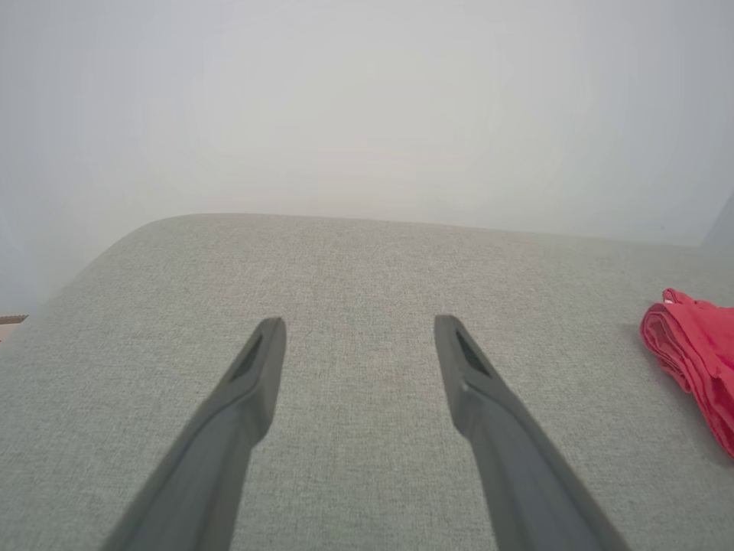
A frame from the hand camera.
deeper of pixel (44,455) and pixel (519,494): pixel (44,455)
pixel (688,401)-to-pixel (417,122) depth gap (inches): 14.7
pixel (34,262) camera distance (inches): 30.6
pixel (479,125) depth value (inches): 24.6
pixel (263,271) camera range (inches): 14.4
